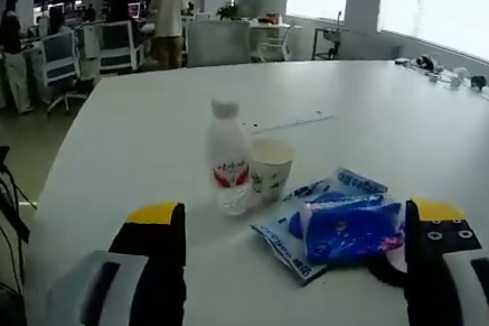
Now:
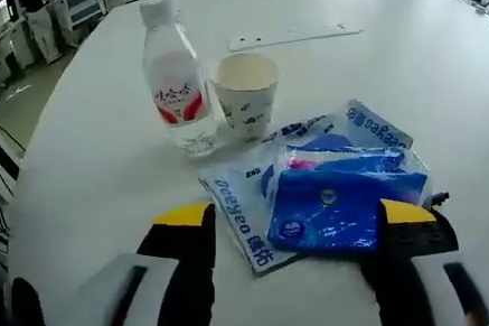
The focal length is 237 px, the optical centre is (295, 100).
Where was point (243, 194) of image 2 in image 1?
[280, 233]
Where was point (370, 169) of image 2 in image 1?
[364, 206]
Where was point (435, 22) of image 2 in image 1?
[393, 98]
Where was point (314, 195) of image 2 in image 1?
[332, 226]
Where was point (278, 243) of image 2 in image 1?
[314, 259]
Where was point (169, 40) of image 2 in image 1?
[230, 128]
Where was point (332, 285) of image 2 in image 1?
[355, 283]
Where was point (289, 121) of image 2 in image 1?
[298, 186]
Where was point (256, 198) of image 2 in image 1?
[288, 236]
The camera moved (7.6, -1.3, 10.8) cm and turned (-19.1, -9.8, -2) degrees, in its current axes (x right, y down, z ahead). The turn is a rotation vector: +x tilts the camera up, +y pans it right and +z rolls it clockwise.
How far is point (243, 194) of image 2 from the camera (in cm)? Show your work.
Match in image 1: (280, 233)
Lens distortion: too large to triangulate
Depth by eye ≈ 20.8 cm
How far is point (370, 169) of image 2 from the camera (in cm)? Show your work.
Match in image 1: (364, 206)
Lens distortion: too large to triangulate
Depth by eye ≈ 21.0 cm
